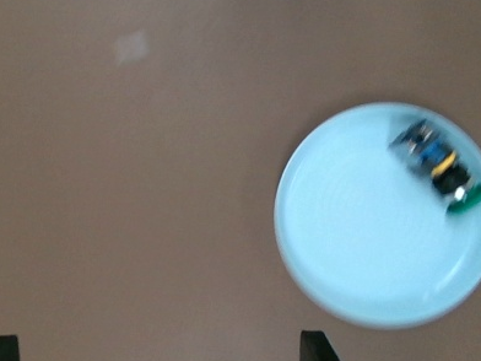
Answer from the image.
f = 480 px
Operator: Report fingertip-to-plate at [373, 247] range.
A) 58.4 cm
B) 30.4 cm
Robot: B)
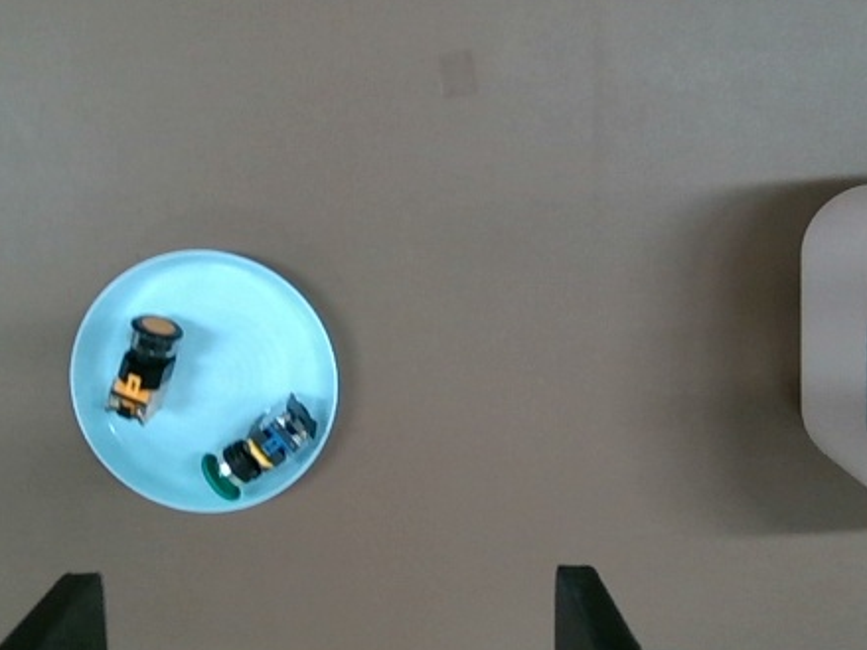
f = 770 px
Operator: Report fingertip-to-light blue plate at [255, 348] range.
A) 24.7 cm
B) 38.5 cm
Robot: B)
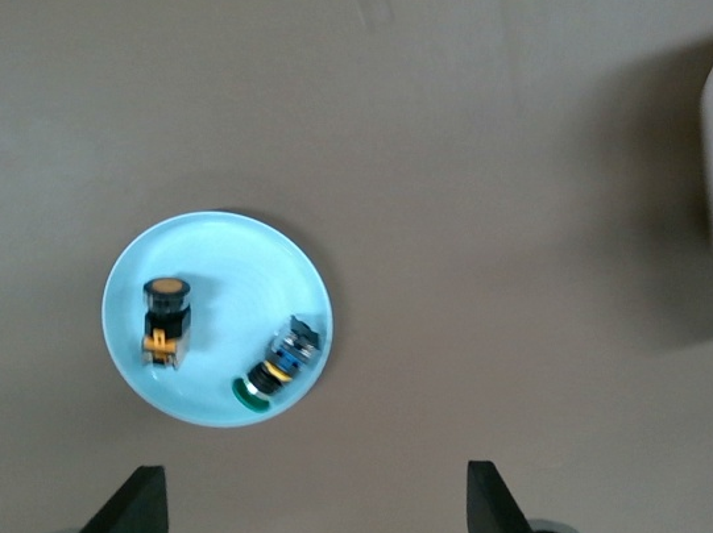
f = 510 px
Operator: Report fingertip-to-light blue plate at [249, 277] range.
A) 27.9 cm
B) 16.2 cm
C) 9.3 cm
D) 5.4 cm
Robot: A)
